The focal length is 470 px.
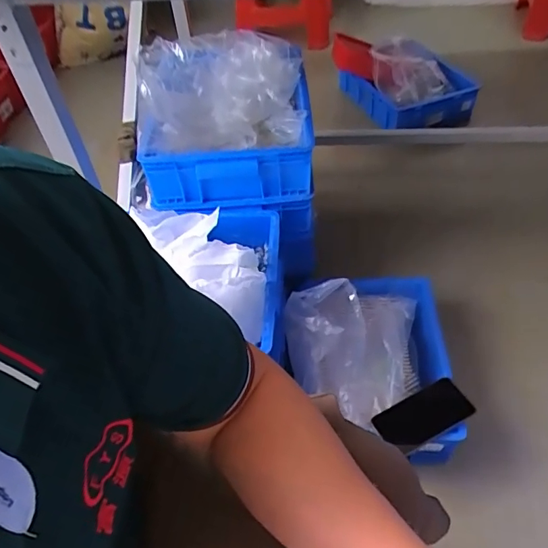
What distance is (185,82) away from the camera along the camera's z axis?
0.916 m

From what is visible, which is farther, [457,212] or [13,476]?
[457,212]

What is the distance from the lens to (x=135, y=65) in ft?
2.934

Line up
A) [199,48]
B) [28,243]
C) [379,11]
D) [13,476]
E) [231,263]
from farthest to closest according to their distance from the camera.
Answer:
[379,11]
[199,48]
[231,263]
[28,243]
[13,476]

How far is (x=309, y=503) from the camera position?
323mm

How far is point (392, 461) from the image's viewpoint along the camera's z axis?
0.423 m

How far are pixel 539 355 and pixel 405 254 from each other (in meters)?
0.619

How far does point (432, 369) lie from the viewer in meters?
0.933

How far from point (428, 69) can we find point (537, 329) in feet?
2.924

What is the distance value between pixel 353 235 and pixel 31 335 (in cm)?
123.7

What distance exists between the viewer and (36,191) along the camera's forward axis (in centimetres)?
21.6

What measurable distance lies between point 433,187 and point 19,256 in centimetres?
127.8

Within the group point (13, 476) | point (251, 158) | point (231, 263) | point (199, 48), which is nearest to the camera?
point (13, 476)

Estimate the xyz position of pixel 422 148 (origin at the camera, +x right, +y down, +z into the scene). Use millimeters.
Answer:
(395, -333, 1261)

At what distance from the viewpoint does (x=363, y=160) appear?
1.264 metres

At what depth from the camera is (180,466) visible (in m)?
0.448

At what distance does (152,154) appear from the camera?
774 mm

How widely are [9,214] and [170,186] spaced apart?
633 millimetres

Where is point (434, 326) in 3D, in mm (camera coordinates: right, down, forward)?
(322, 105, 949)

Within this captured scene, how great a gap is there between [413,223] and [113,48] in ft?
3.807

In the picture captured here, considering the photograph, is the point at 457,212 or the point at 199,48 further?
the point at 457,212

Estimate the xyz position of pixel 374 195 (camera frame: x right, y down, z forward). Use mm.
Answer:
(276, -216, 1307)
